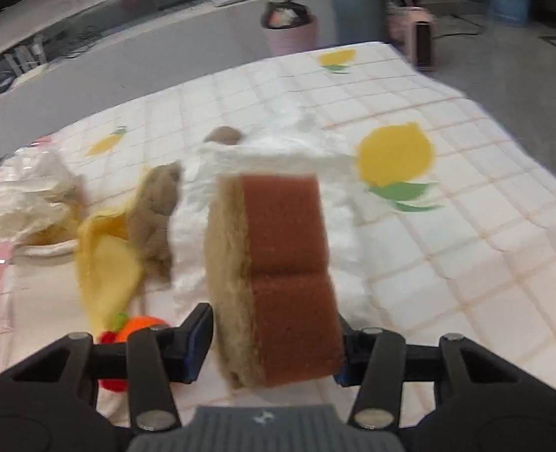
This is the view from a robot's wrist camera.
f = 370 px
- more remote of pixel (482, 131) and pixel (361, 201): pixel (482, 131)
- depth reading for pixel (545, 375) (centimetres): 17.5
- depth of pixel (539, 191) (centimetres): 27.9
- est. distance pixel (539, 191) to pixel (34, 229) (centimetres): 43.5
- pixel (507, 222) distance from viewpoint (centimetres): 26.3
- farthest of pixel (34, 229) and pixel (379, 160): pixel (379, 160)
